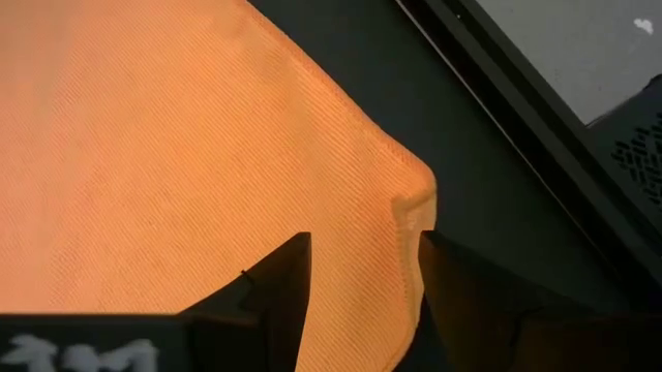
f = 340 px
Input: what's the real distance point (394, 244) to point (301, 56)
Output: 4.5 inches.
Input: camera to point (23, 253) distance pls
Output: 7.7 inches.
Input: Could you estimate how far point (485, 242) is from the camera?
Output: 6.3 inches.
